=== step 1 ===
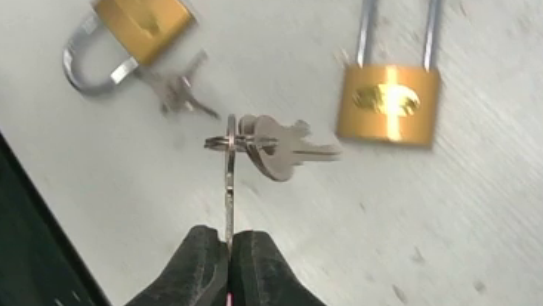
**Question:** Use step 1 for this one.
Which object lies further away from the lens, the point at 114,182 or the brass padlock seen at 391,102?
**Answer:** The point at 114,182

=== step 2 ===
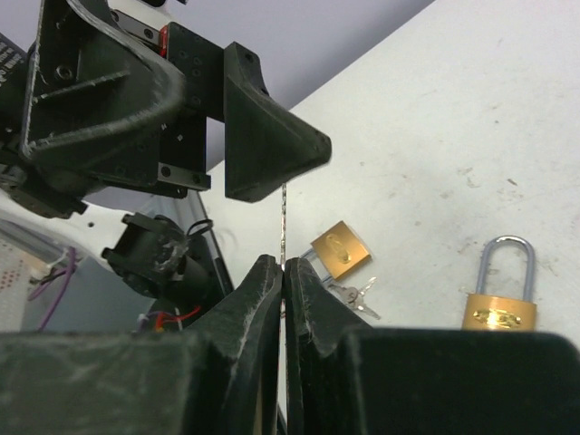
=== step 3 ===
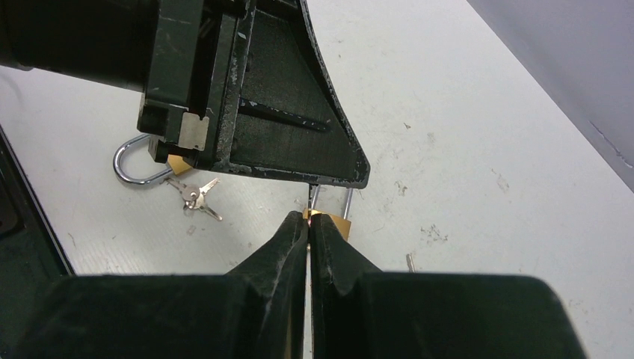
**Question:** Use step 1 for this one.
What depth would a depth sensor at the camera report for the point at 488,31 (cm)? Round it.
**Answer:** Roughly 39 cm

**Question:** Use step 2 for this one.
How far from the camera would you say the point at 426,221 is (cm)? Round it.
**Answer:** Roughly 45 cm

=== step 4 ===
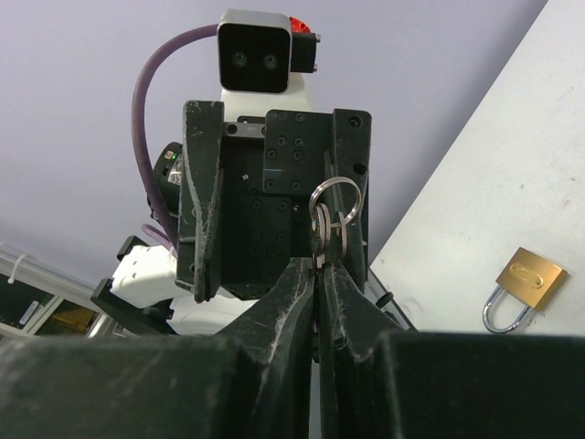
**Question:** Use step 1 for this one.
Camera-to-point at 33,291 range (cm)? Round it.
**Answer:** Roughly 46 cm

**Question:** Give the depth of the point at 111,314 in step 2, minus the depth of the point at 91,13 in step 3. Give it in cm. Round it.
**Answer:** 54 cm

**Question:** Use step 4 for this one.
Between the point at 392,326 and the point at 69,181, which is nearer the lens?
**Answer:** The point at 392,326

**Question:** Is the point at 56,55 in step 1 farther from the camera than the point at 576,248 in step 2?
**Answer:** Yep

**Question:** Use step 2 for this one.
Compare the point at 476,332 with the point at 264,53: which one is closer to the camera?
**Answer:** The point at 476,332

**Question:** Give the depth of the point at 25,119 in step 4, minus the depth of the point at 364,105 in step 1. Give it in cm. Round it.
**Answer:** 26 cm

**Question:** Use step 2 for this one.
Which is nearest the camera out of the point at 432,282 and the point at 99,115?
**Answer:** The point at 99,115

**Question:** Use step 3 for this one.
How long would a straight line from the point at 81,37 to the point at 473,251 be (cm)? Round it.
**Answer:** Roughly 44 cm

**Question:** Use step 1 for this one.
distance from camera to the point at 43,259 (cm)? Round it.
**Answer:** Roughly 46 cm

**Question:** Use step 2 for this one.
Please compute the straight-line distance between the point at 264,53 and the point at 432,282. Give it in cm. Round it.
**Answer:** Roughly 49 cm

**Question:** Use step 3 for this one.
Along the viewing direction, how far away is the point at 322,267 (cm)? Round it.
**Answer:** Roughly 9 cm

